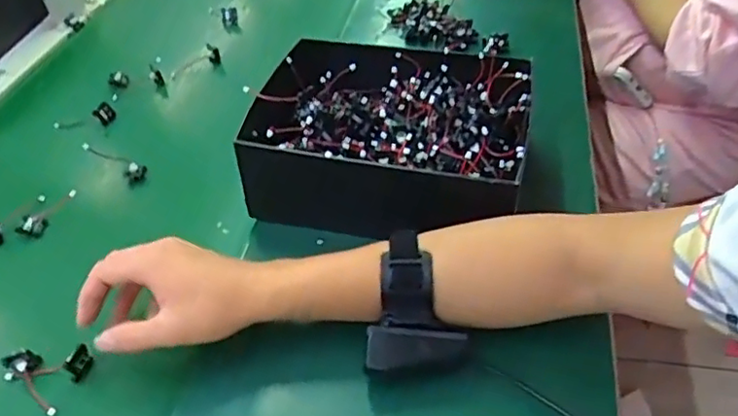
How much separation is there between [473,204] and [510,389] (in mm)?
143

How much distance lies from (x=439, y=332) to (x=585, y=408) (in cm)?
10.9

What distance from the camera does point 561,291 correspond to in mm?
423

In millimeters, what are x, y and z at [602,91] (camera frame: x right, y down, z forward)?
(346, -172, 925)

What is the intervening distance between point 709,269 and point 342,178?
27.2cm

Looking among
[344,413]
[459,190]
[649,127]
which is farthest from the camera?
[649,127]

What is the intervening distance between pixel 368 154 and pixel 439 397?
0.673 ft

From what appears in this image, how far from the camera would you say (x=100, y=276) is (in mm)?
433

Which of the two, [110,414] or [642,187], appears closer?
[110,414]

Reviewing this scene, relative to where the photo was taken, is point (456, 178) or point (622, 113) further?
point (622, 113)

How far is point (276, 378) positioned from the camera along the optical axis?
450mm

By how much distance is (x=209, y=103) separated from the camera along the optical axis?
797 millimetres

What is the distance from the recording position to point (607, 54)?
87.8 centimetres

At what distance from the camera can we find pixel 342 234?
1.789 feet

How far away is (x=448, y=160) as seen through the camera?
52.1 cm

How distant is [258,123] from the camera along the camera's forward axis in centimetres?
54.7

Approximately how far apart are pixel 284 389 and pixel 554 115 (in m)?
0.609

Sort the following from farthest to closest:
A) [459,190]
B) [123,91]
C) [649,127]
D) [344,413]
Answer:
1. [649,127]
2. [123,91]
3. [459,190]
4. [344,413]

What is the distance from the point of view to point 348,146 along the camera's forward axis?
1.739 ft

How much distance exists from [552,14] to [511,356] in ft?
2.267

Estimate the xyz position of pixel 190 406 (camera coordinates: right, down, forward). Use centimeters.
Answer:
(-12.9, 14.3, 44.2)

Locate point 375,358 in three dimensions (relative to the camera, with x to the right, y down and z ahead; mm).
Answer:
(5, 101, 415)

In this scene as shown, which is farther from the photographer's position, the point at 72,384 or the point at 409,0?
the point at 409,0
